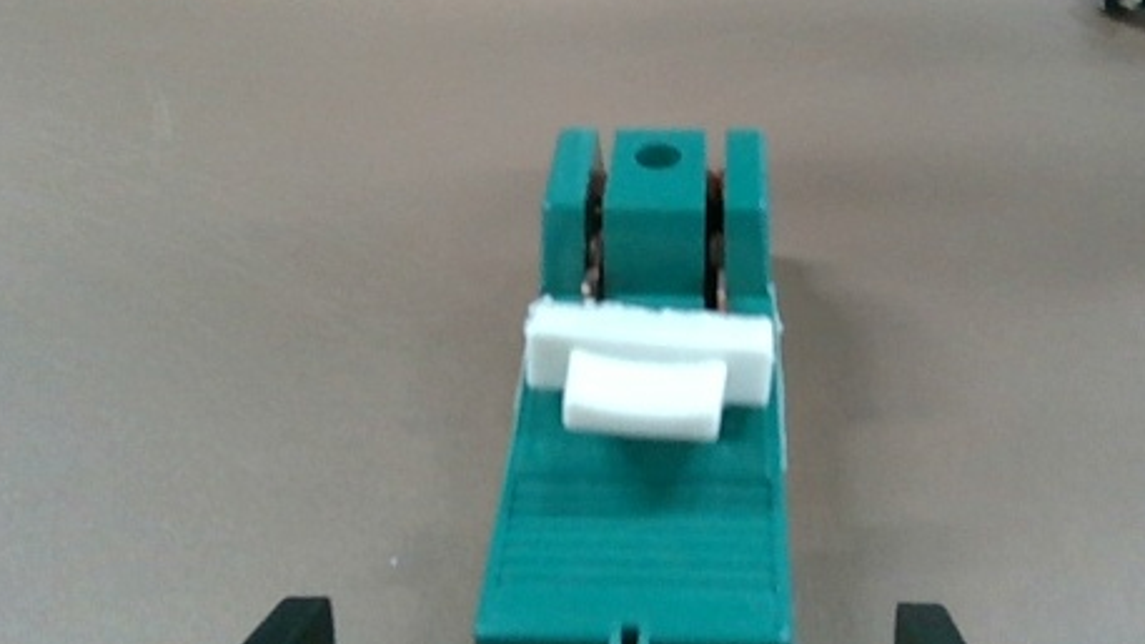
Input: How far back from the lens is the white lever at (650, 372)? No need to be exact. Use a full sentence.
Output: Seen from the camera, the white lever at (650, 372) lies at a depth of 16 cm.
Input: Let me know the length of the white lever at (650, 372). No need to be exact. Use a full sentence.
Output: The longest measurement of the white lever at (650, 372) is around 4 cm.
